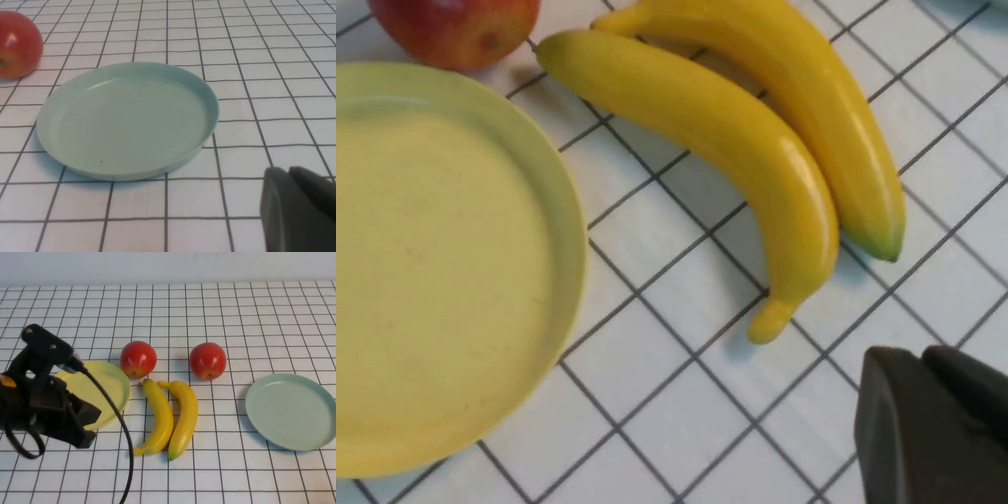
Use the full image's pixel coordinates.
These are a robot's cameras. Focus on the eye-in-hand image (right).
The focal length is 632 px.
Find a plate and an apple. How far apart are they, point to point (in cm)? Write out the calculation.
Plate: at (440, 262), depth: about 29.1 cm
Apple: at (458, 26), depth: about 27.4 cm
Difference in the image plane: about 10.3 cm
Depth difference = 29.1 - 27.4 = 1.7 cm
Straight-line distance = sqrt(difference in the image plane^2 + depth difference^2) = sqrt(10.3^2 + 1.7^2) = 10.4 cm
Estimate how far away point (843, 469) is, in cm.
28.0
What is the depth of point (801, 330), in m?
0.30
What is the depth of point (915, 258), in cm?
30.8
